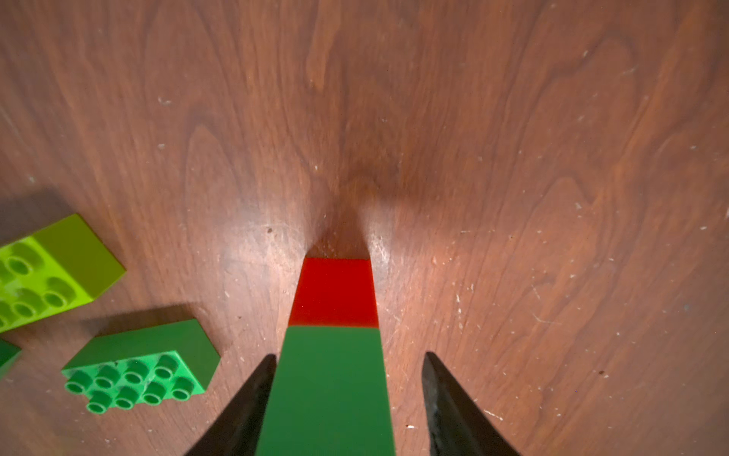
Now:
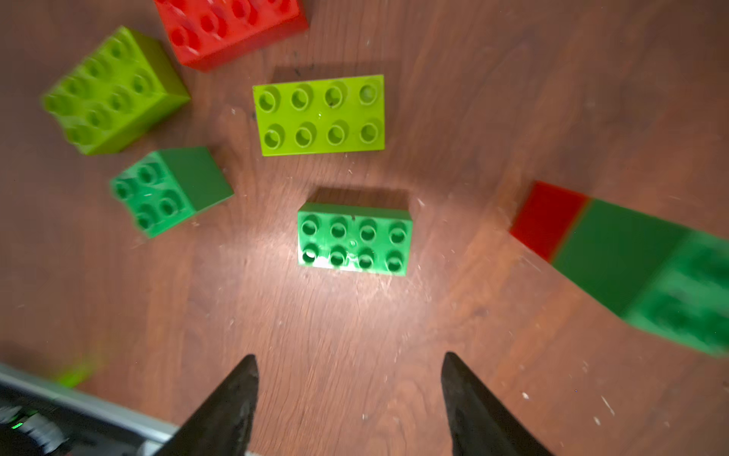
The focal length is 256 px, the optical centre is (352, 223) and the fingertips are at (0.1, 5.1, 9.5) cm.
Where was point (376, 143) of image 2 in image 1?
[81, 295]
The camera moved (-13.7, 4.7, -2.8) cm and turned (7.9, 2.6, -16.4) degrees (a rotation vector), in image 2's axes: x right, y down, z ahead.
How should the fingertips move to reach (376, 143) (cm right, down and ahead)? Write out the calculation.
Match in image 1: (81, 295)
Lens distortion: small
Corrected for the turn = (81, 295) rotated by (-7.9, -2.6, 16.4) degrees = (31, 249)
Shift in x = 31 − 376 = -345 px
Pixels from centre = 31 − 352 = -321 px
Depth = (focal length × move right − pixels from centre × move ahead) ÷ shift = (256 × (-13.7) − (-321) × (-2.8)) ÷ (-345) = (-3507.2 − 898.8) ÷ (-345) = -4406 ÷ (-345) = 12.8 cm
Right of the camera ≈ 1.2 cm
Down from the camera ≈ -3.8 cm
Offset = (right, down, depth) − fingertips = (1.2, -3.8, 12.8) − (0.1, 5.1, 9.5) = (1.1, -8.9, 3.3) cm
If I closed now, would that point be between the fingertips? no
